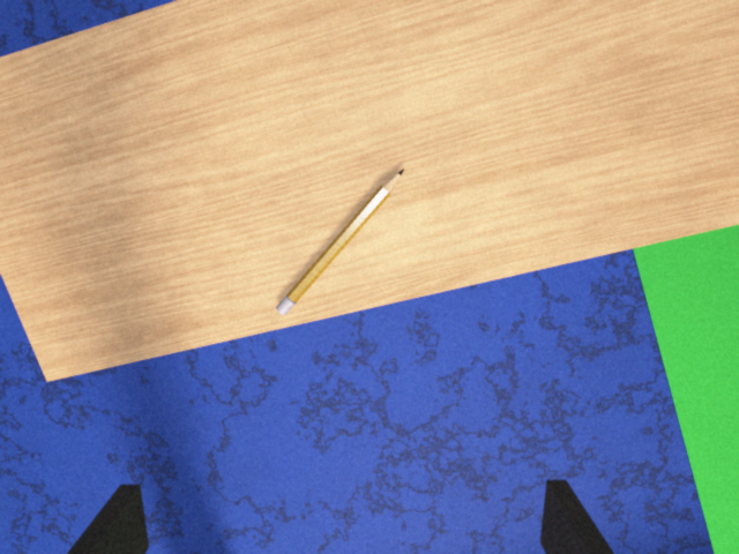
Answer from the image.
### Could you estimate how far the spot at pixel (231,230) is from the camera?
(a) 496mm
(b) 237mm
(c) 164mm
(d) 343mm
d

### I'd like to know which is nearer the camera: the spot at pixel (635,68) or the spot at pixel (141,283).
(a) the spot at pixel (141,283)
(b) the spot at pixel (635,68)
b

### what's the real distance the spot at pixel (141,283) to the pencil seen at (337,245)
(a) 298mm
(b) 166mm
b

### Any idea how far the spot at pixel (515,397) is from the spot at pixel (231,230)?
(a) 266mm
(b) 61mm
(c) 29mm
(d) 127mm
a

### How far from the spot at pixel (635,68) is the spot at pixel (550,36)?
(a) 129mm
(b) 90mm
(c) 63mm
c

### The pencil seen at (337,245) is how far from the camera?
(a) 331mm
(b) 107mm
(c) 188mm
a

### I'd like to know how much farther the spot at pixel (515,397) is than the spot at pixel (550,36) from where the camera is.
(a) 58mm
(b) 22mm
(c) 36mm
(d) 14mm
a

